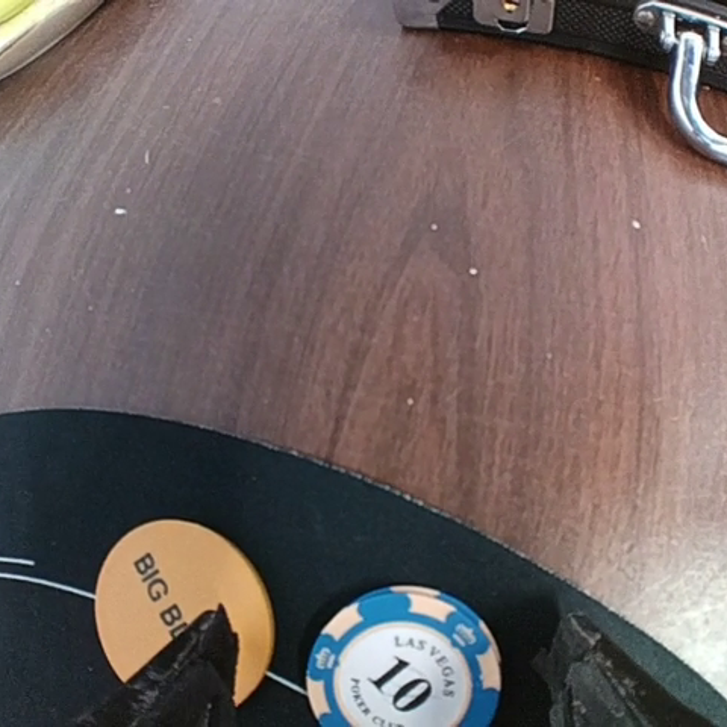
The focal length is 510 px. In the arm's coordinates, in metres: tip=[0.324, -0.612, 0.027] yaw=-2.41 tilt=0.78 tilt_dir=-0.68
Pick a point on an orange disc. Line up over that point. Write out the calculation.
Orange disc: pixel (170, 585)
Going straight down, the gripper lands at: (393, 642)
Error right in the picture: about -0.054 m
Error up in the picture: about 0.008 m
Picture right, in the arm's axes = (cos(yaw), sin(yaw)) = (cos(-2.41), sin(-2.41)) = (-0.744, -0.668)
Picture up, in the arm's axes = (-sin(yaw), cos(yaw)) = (0.668, -0.744)
Move = error right * picture right + error up * picture up = -0.054 * (-0.744, -0.668) + 0.008 * (0.668, -0.744) = (0.046, 0.030) m
Target = tip + move = (0.324, -0.612) + (0.046, 0.030) = (0.370, -0.582) m
Length of the move = sqrt(0.046^2 + 0.030^2) = 0.055 m
Lined up already (within 0.02 m)? 0.055 >= 0.02, so no
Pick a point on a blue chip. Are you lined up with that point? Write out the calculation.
Blue chip: pixel (405, 674)
Going straight down, the gripper lands at: (393, 642)
Error right in the picture: about 0.003 m
Error up in the picture: about -0.008 m
Picture right, in the arm's axes = (cos(yaw), sin(yaw)) = (cos(-2.41), sin(-2.41)) = (-0.744, -0.668)
Picture up, in the arm's axes = (-sin(yaw), cos(yaw)) = (0.668, -0.744)
Move = error right * picture right + error up * picture up = 0.003 * (-0.744, -0.668) + (-0.008) * (0.668, -0.744) = (-0.008, 0.004) m
Target = tip + move = (0.324, -0.612) + (-0.008, 0.004) = (0.316, -0.608) m
Length of the move = sqrt((-0.008)^2 + 0.004^2) = 0.009 m
Lined up (within 0.02 m)? 0.009 < 0.02, so yes
